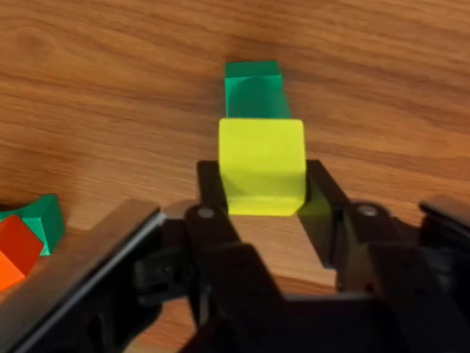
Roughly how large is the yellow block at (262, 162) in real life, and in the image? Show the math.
Physical span ≈ 3.4 cm
Endpoints: (262, 119), (262, 215)
Span in pixels = 215 − 119 = 96 px
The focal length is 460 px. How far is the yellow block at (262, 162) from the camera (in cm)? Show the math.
Distance from the camera = focal length × physical span ÷ span in pixels = 460 × 3.4 ÷ 96 = 16.3 cm
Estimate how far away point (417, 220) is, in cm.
30.9
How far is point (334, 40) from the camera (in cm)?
26.7
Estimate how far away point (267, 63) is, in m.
0.265
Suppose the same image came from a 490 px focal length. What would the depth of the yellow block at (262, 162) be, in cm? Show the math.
Distance from the camera = focal length × physical span ÷ span in pixels = 490 × 3.4 ÷ 96 = 17.4 cm
